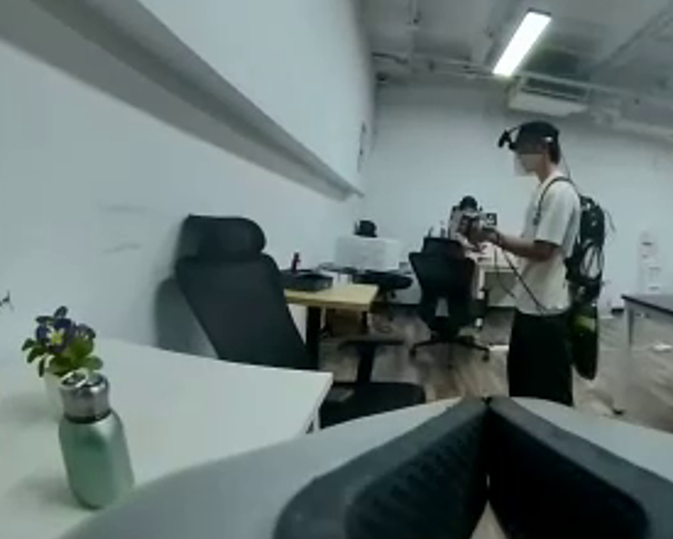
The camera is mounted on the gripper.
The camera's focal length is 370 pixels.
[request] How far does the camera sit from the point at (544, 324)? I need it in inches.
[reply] 51.8 in.
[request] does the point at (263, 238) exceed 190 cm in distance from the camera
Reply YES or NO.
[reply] NO.
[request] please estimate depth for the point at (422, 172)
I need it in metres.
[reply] 4.258 m from the camera.
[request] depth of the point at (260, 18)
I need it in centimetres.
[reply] About 119.0 cm from the camera.
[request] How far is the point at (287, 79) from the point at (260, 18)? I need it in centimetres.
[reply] My estimate is 38.9 cm.
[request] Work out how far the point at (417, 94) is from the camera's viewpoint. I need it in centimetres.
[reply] Looks like 415.9 cm.
